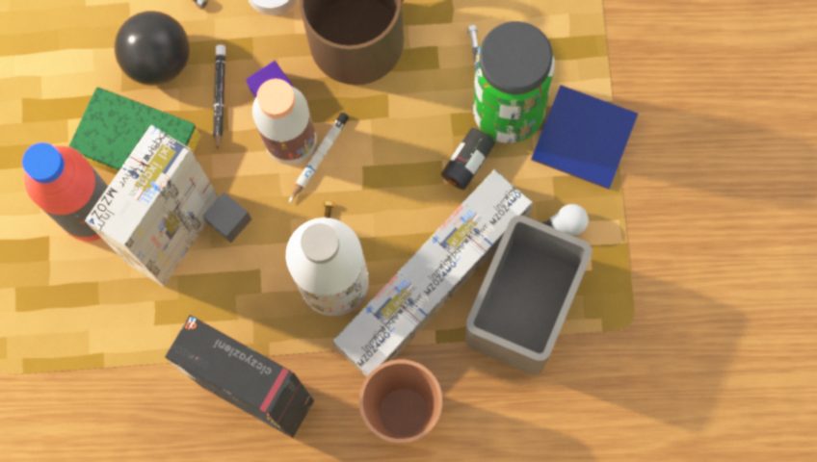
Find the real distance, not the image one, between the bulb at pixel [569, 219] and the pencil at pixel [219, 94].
~0.3 m

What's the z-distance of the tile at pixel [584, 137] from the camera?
~1.3 m

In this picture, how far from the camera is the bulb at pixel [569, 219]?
~1.3 m

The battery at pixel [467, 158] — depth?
~1.3 m

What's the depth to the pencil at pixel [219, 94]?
~1.4 m

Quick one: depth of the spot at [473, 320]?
~1.2 m

